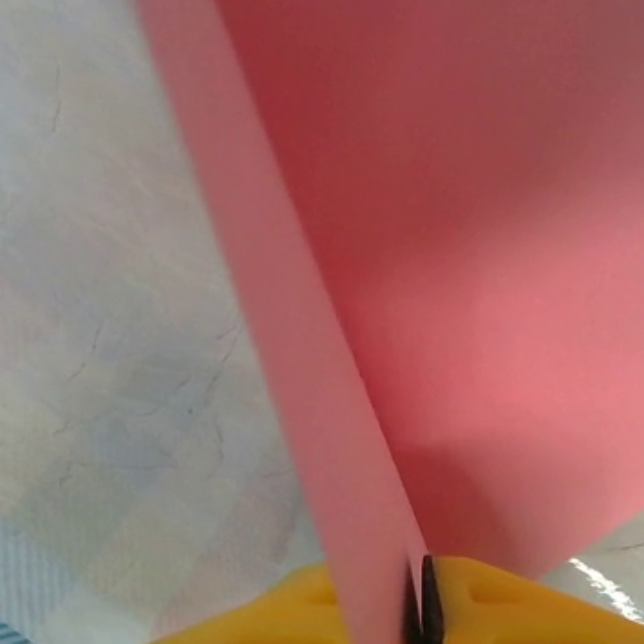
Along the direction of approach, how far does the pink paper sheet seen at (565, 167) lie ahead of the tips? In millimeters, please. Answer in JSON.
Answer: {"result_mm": 35}
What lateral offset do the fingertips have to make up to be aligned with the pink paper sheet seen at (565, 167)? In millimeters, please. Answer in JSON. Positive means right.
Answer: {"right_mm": 22}
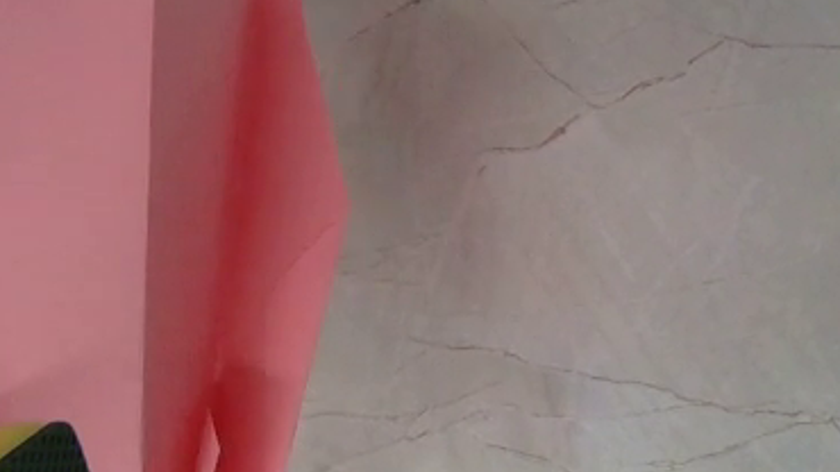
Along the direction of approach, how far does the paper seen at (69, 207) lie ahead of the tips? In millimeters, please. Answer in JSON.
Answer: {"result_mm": 66}
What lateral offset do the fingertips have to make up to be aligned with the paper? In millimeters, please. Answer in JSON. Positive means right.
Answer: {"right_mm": -80}
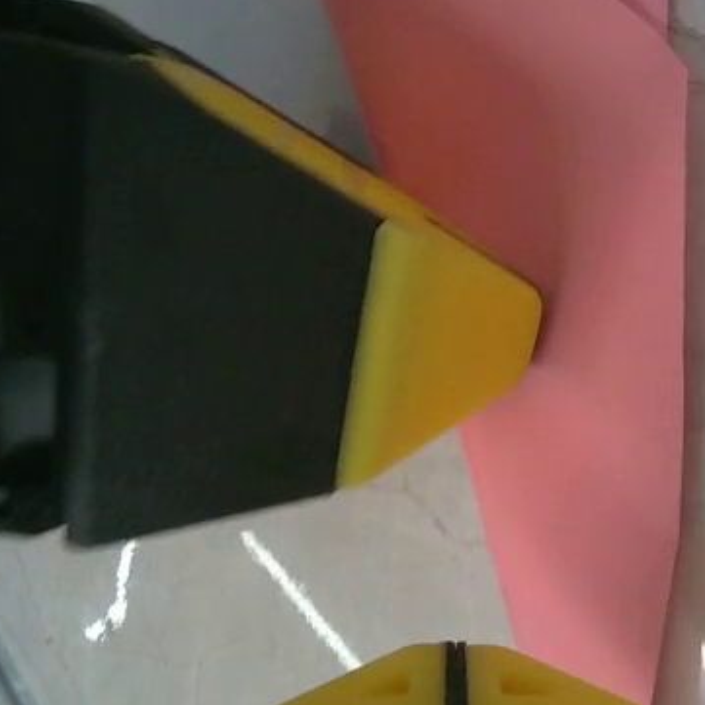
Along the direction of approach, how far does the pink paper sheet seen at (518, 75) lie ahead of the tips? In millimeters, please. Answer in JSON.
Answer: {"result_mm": 65}
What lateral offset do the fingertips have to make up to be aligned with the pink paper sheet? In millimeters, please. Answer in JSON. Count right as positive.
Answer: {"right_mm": 10}
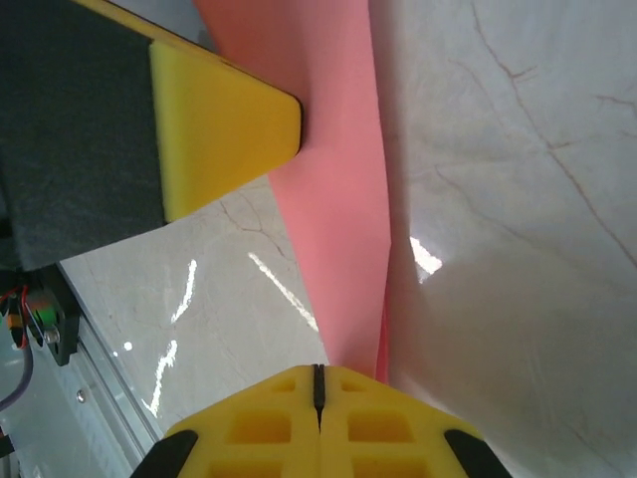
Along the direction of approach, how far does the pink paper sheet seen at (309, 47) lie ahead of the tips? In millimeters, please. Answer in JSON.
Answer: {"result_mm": 41}
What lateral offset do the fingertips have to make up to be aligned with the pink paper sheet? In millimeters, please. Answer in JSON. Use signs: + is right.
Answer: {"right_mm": -3}
